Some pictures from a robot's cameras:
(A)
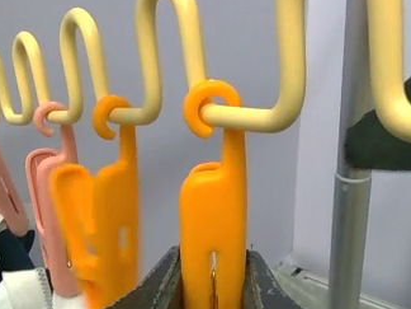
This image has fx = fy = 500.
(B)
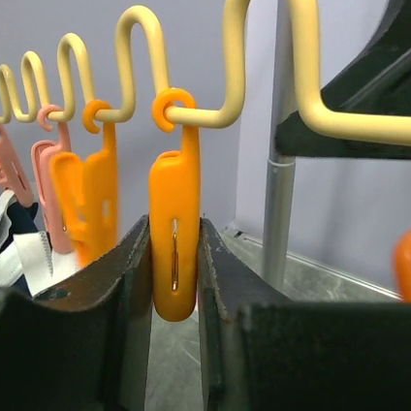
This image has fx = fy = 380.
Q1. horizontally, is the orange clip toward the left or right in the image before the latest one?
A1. left

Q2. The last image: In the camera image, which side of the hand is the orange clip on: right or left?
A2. left

